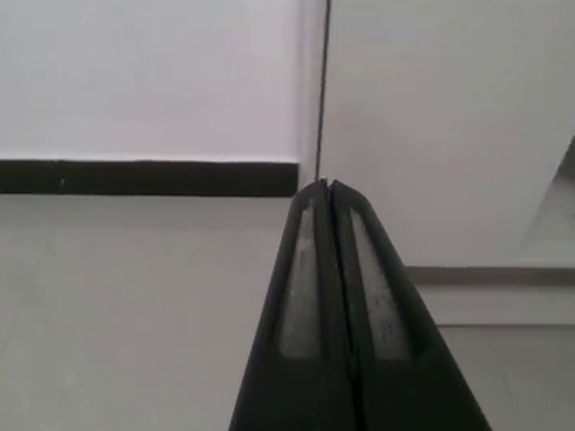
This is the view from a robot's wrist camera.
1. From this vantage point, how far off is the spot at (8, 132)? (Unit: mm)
738
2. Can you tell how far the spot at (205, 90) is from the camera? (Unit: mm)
702
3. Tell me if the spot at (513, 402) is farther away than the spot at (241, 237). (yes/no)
no
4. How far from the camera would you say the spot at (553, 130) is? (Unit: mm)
462
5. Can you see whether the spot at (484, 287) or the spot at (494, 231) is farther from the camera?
spot at (484, 287)
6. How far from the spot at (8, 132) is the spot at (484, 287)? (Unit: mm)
697
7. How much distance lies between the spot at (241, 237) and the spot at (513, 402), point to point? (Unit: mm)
420
